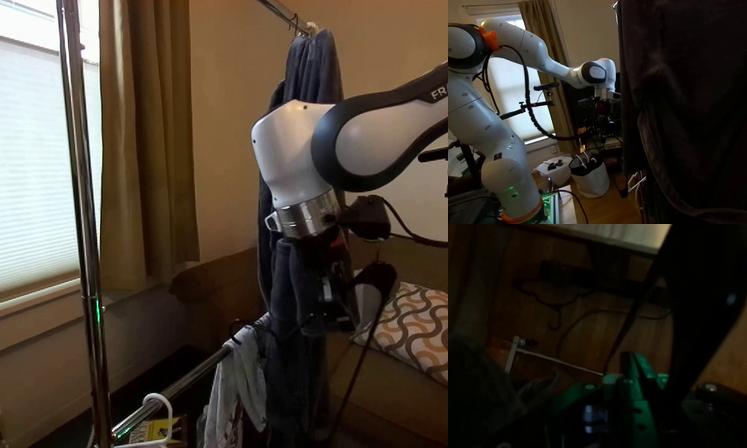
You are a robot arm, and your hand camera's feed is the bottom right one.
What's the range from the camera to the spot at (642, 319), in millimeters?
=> approximately 1188 millimeters
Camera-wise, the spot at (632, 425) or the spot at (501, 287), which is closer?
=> the spot at (632, 425)
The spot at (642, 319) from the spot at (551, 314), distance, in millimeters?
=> approximately 410 millimeters
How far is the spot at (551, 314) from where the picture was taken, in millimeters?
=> approximately 1218 millimeters
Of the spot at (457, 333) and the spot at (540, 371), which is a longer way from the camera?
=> the spot at (540, 371)
